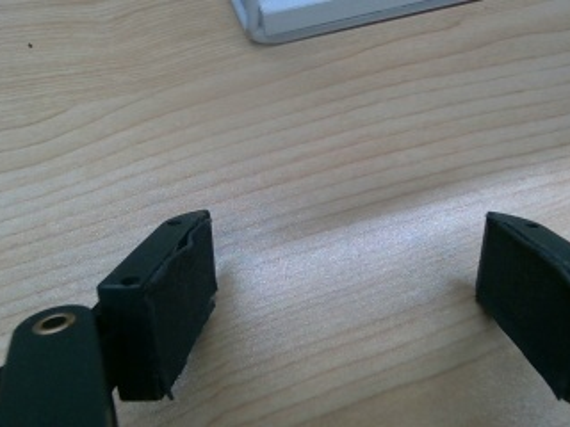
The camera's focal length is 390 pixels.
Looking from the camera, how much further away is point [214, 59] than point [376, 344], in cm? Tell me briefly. by 5.5 cm
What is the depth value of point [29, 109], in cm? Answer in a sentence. It's roughly 14.2 cm from the lens.
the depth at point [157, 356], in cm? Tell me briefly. 6.5 cm or so.
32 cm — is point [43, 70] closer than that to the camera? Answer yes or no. Yes.
